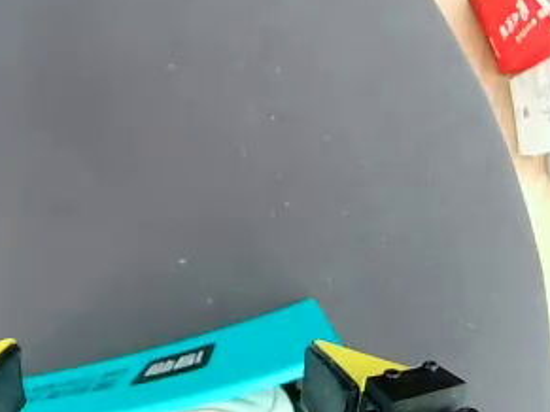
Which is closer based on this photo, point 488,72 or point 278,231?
point 278,231

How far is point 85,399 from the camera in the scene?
0.736 feet

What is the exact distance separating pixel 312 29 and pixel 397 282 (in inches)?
9.27

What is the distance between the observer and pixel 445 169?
13.49 inches

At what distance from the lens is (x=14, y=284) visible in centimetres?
32.4

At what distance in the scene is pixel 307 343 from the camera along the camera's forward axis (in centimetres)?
22.9

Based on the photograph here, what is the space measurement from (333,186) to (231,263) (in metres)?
0.108

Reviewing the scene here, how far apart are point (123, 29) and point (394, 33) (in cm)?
26.0

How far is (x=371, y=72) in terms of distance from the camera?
34.4cm

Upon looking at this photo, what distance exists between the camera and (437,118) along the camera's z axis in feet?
1.130

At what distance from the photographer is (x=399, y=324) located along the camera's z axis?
1.103ft

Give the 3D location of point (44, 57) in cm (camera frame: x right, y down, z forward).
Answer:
(-22.5, -15.3, 33.4)

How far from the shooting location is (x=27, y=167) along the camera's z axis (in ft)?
1.081

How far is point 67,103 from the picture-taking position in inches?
13.11

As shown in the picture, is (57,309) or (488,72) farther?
(488,72)

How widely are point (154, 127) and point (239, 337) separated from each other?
0.629ft

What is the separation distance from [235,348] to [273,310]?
7.7 centimetres

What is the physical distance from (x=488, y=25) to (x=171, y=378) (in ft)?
4.332

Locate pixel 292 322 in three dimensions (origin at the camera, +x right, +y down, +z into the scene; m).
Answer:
(0.015, 0.084, 0.284)

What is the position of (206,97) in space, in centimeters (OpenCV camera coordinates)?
(-5.7, -9.5, 33.8)

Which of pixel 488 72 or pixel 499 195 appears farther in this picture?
pixel 488 72
